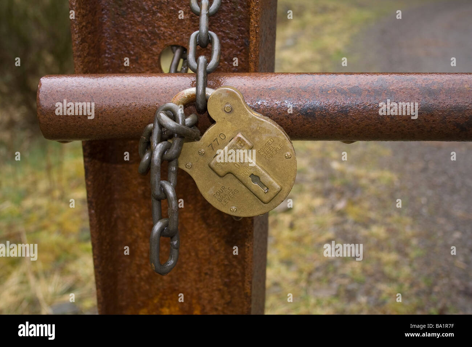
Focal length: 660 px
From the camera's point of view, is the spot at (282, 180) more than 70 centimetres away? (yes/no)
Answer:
no
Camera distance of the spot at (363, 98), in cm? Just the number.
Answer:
43.2
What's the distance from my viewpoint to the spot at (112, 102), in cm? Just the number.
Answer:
43.9
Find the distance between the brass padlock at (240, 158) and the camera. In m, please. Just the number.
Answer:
0.431
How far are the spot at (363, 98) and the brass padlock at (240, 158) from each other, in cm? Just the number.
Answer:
9.0
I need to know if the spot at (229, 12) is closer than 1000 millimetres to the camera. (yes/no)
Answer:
yes
